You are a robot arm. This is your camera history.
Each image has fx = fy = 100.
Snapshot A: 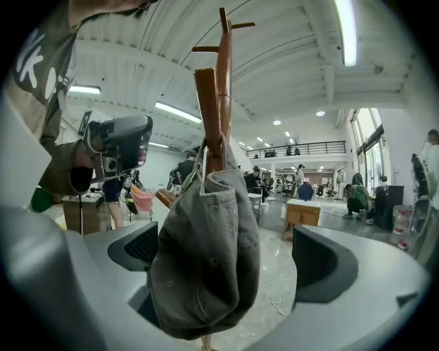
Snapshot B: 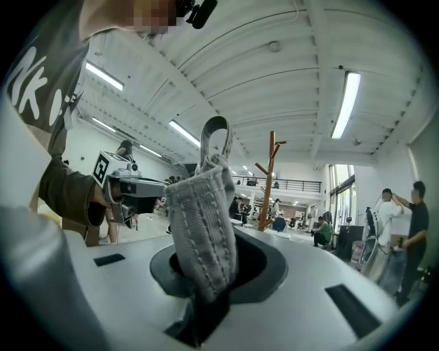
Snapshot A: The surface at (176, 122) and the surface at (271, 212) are 433 centimeters apart.
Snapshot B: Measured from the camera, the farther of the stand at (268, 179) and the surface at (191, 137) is the surface at (191, 137).
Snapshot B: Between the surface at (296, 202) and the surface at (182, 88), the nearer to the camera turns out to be the surface at (182, 88).
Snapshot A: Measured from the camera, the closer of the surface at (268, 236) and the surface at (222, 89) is the surface at (222, 89).
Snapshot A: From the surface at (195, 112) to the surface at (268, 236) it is 352 centimeters.
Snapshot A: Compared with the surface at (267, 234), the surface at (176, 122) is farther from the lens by 110 centimeters.
